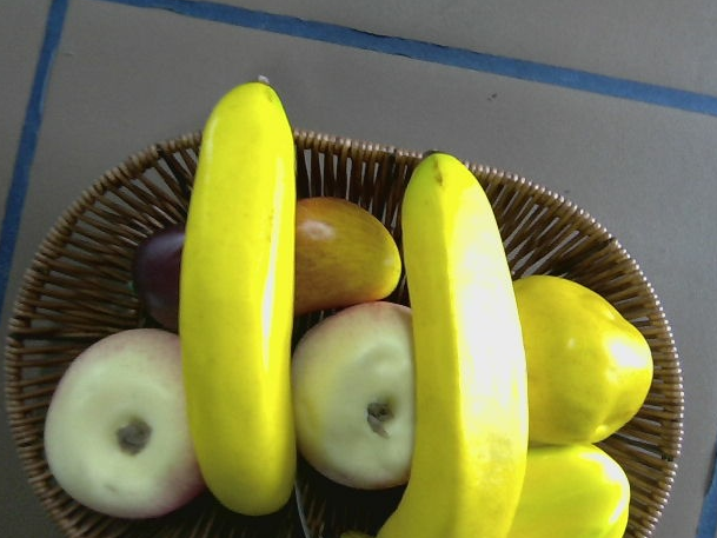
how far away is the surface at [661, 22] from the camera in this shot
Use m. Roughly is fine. 0.29 m, roughly.
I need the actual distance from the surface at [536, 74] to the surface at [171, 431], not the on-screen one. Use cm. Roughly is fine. Roughly 25 cm.
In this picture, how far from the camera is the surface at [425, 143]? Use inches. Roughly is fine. That's 12 in.
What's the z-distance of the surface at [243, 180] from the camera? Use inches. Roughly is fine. It's roughly 8 in from the lens.
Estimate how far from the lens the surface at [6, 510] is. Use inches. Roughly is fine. About 12 in from the camera.
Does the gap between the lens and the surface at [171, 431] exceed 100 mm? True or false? true
